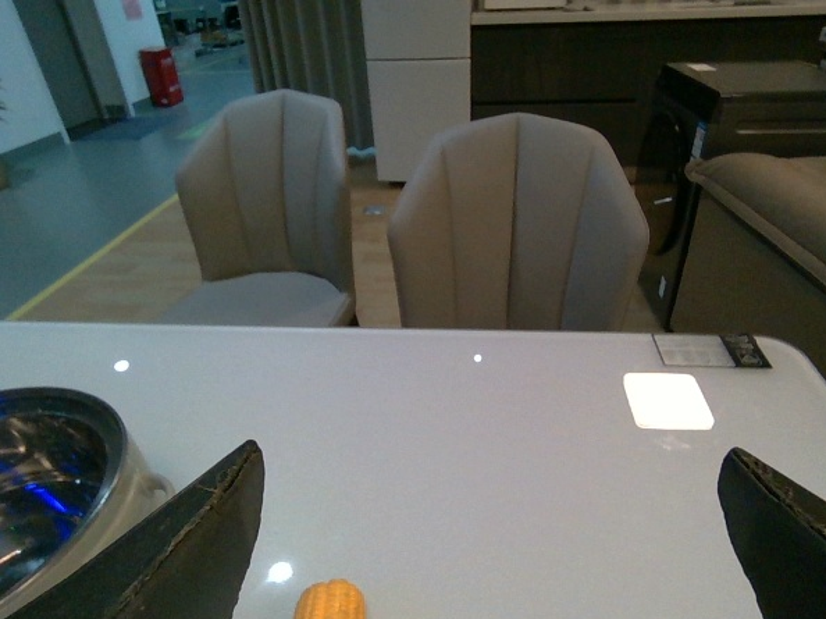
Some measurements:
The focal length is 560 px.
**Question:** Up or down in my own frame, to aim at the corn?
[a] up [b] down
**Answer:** b

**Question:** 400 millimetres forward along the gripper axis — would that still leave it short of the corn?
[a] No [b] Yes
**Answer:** a

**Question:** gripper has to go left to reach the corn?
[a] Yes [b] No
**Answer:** a

